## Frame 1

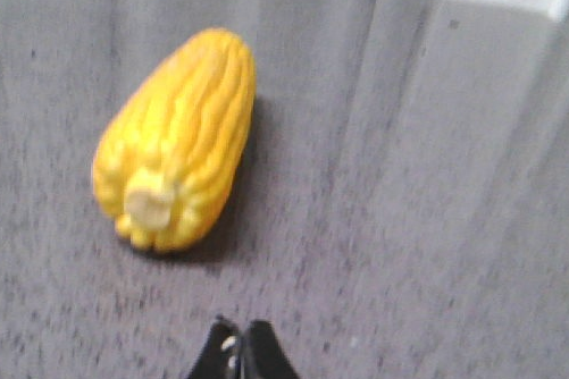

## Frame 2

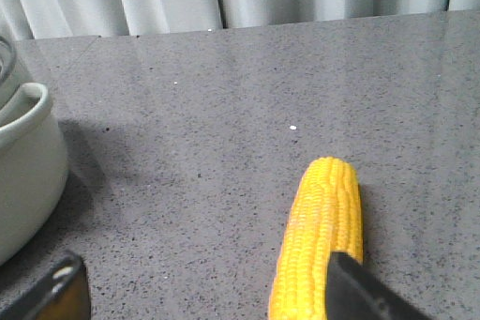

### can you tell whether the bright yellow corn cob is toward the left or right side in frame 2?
right

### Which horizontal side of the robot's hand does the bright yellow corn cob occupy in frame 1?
left

